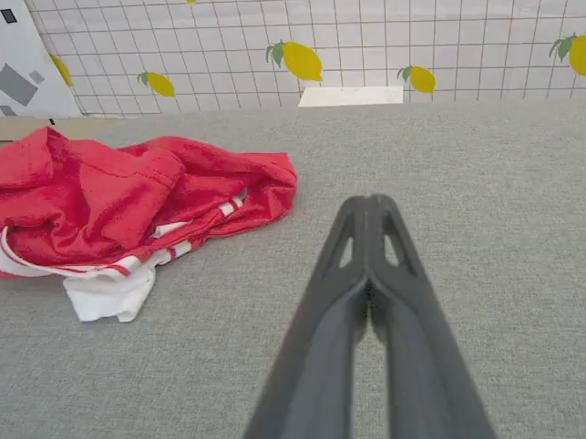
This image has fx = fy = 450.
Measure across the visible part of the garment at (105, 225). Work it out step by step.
True size ≈ 11.3 cm
Edge pixels: (98, 320), (111, 147)
Size in the image = √((111 − 98)² + (320 − 147)²) = 173 px
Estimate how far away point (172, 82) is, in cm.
101.8
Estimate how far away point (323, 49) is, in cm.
93.8
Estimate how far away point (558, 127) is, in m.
0.39
